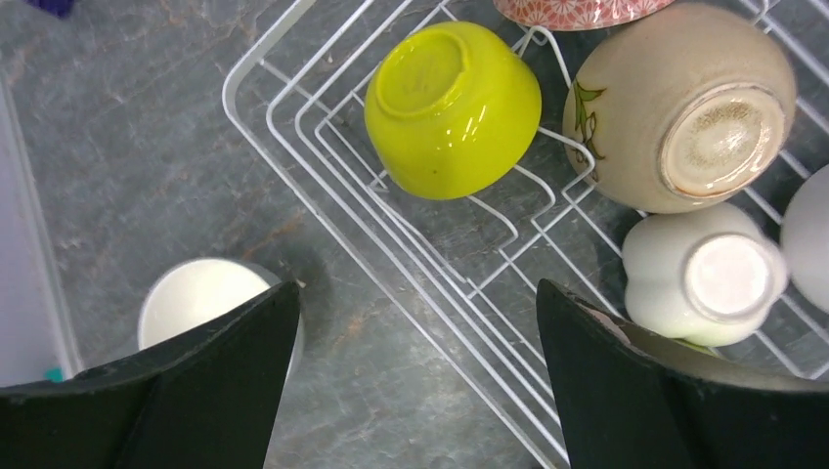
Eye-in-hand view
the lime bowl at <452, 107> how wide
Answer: Around 9.8cm across.
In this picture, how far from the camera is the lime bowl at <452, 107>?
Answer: I'd say 22.4cm.
